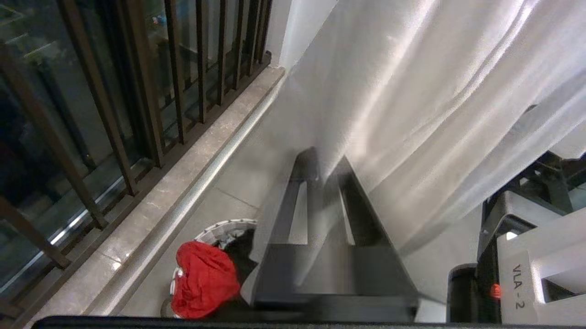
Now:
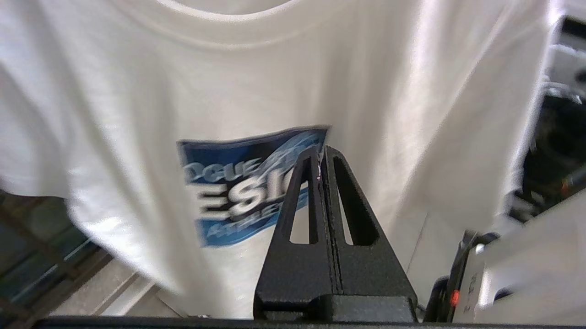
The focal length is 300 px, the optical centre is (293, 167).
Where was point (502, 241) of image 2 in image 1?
[544, 230]
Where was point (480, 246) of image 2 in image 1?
[513, 235]
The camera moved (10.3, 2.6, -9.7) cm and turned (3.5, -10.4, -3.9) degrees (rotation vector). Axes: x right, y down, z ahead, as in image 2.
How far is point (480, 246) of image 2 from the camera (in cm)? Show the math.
In image 1: (513, 235)
Lens distortion: small
With the camera's turn undone = (513, 235) rotated by (-3.5, 10.4, 3.9) degrees = (609, 288)
Disparity in x = 609 - 480 = 129 px
Pixels from centre = 609 - 293 = 316 px
Depth = (focal length × move right - pixels from centre × move ahead) / disparity = (300 × 10.3 - 316 × (-9.7)) / 129 = (3090 - (-3065.2)) / 129 = 6155.2 / 129 = 47.7 cm
